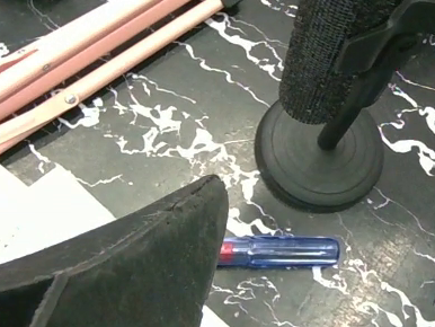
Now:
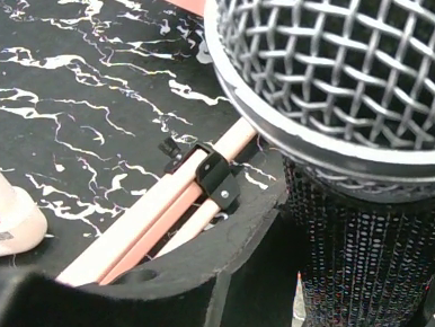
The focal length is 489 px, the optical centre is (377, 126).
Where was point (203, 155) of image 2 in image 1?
out of view
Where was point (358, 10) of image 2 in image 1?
out of view
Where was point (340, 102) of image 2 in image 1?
out of view
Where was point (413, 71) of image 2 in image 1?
out of view
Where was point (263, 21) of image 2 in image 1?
out of view
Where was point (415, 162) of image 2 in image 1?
out of view
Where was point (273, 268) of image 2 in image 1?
on the gripper
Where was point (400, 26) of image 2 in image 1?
out of view
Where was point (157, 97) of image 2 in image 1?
out of view
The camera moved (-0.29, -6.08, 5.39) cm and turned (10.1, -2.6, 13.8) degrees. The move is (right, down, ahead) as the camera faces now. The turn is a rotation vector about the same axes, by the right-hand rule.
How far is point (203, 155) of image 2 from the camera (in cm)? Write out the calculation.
Same point in image 1: out of view, so can't triangulate
Depth ≈ 36.6 cm
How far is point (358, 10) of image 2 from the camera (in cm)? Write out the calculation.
Same point in image 1: out of view, so can't triangulate
Depth ≈ 5.8 cm
